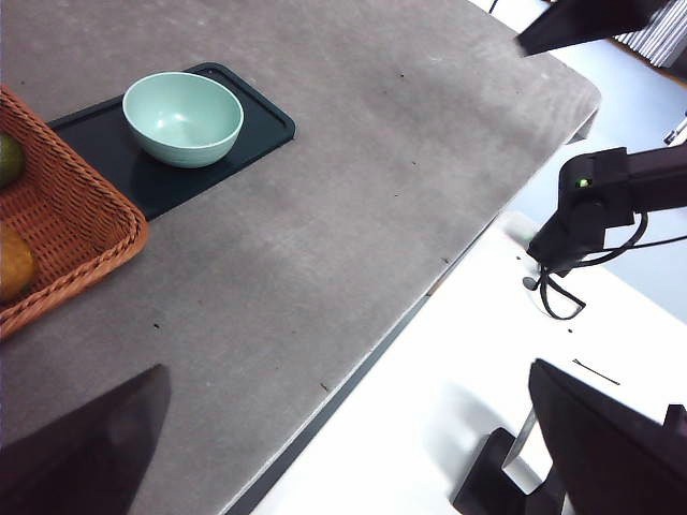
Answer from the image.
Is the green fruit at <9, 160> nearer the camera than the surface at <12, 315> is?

no

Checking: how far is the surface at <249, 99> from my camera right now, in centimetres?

~64.6 centimetres

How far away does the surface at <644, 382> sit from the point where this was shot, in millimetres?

~542 millimetres

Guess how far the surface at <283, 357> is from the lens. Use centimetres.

~45.0 centimetres

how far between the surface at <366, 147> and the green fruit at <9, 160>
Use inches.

~15.7 inches

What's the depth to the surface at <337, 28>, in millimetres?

~816 millimetres

